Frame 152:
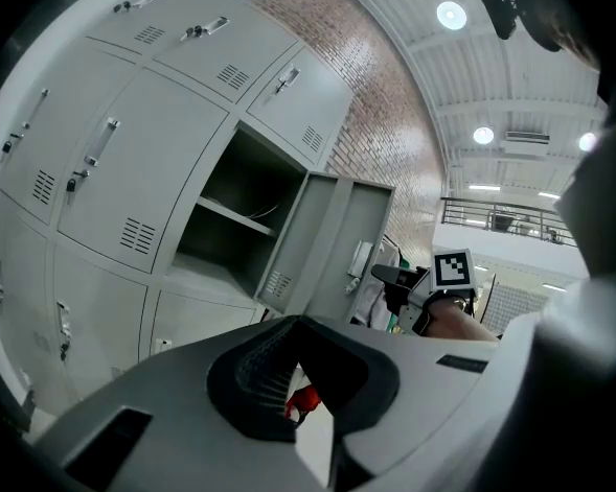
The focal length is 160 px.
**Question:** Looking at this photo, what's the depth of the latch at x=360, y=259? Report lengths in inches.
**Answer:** Approximately 13.0 in.

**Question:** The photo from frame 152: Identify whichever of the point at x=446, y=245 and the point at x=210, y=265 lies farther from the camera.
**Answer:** The point at x=446, y=245 is the more distant one.

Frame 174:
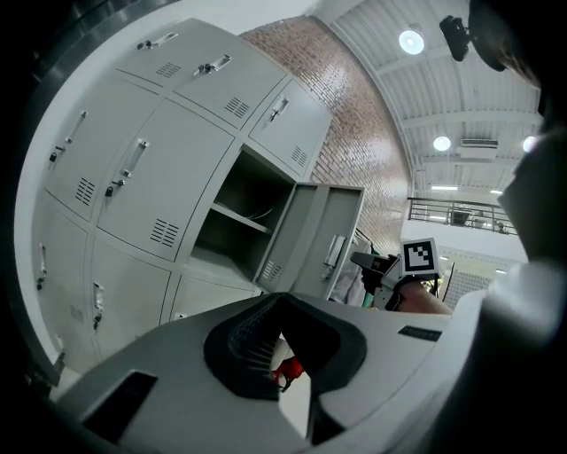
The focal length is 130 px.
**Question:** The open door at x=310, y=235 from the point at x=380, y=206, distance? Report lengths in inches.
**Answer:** ~98.2 in

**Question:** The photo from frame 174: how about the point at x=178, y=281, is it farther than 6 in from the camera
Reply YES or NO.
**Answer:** YES.

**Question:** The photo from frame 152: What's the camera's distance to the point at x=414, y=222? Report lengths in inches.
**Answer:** I'd estimate 99.8 in.

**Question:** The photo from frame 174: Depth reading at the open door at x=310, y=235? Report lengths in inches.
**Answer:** 16.3 in.

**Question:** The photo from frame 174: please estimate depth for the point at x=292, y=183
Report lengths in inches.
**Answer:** 20.4 in or so.

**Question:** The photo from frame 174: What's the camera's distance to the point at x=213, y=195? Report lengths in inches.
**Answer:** About 14.0 in.

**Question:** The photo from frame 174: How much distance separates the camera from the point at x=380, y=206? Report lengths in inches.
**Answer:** Approximately 85.0 in.

